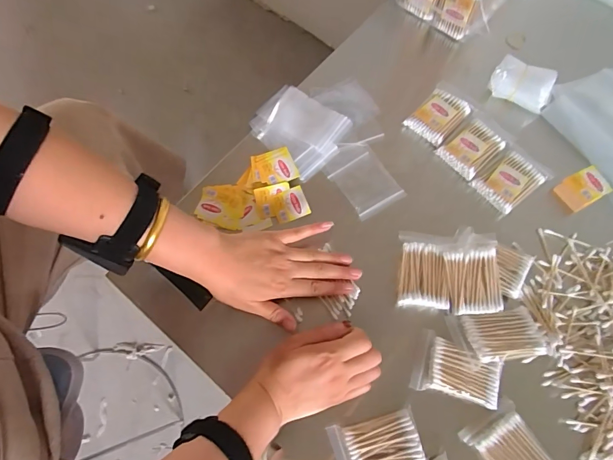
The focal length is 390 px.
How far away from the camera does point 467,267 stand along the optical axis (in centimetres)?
43.5

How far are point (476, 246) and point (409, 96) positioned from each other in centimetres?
29.9

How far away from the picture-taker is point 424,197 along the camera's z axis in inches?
19.47

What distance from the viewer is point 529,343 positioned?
0.41 m

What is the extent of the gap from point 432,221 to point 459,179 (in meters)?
0.08

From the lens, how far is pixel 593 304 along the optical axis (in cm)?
44.0

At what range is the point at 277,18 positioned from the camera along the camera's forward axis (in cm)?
114.1

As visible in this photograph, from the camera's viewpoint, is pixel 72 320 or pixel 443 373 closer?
pixel 443 373

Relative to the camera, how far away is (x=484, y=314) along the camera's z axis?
0.43m

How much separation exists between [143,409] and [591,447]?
0.80 metres

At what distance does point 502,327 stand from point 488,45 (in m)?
0.40

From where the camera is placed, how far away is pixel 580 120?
19.98 inches

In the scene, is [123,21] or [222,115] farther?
[123,21]

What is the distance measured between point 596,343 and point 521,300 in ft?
0.28

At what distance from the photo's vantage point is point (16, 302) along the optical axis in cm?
45.0

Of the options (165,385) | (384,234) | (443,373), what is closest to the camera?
(443,373)

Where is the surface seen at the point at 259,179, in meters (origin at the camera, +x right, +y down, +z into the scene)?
(-0.060, -0.066, 0.505)

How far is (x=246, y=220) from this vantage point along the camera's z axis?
0.50 m

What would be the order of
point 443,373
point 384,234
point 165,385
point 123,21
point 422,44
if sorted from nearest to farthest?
point 443,373, point 384,234, point 422,44, point 165,385, point 123,21

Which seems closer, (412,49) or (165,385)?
(412,49)

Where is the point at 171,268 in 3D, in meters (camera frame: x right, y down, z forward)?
(-0.134, 0.038, 0.388)

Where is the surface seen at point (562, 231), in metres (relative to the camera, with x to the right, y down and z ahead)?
(0.320, 0.002, 0.481)

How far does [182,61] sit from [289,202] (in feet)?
2.85
